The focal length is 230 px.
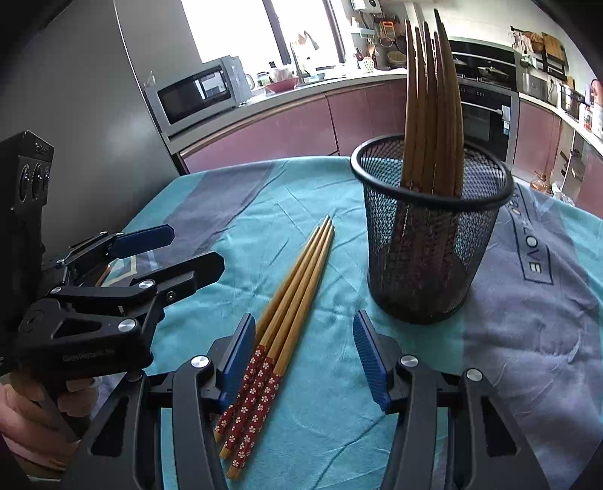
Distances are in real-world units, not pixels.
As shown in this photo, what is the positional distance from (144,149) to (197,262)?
0.57m

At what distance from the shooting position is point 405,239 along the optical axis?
9.9 cm

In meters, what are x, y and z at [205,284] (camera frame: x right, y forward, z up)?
(-0.054, 0.119, -0.013)

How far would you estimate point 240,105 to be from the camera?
0.77 m

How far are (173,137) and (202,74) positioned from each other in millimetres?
285

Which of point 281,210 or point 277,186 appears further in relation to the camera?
point 277,186

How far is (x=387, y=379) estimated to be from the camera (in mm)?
70

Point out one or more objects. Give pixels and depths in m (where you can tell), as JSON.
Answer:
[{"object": "loose chopsticks", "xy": [290, 314], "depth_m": 0.161}, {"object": "teal cloth", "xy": [328, 426], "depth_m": 0.107}, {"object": "mesh cup", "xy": [429, 242]}]

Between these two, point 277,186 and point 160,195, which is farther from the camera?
point 160,195

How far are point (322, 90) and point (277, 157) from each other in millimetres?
407

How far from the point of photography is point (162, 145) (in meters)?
0.48

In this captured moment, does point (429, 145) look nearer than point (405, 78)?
Yes

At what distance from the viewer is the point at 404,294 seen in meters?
0.13

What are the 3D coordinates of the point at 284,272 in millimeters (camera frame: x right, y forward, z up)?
(-16, 199, -10)

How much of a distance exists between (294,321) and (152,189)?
58.5 cm

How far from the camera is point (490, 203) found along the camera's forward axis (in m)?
0.07

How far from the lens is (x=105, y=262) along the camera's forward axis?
4.91 inches

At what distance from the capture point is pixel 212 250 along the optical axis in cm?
24.4
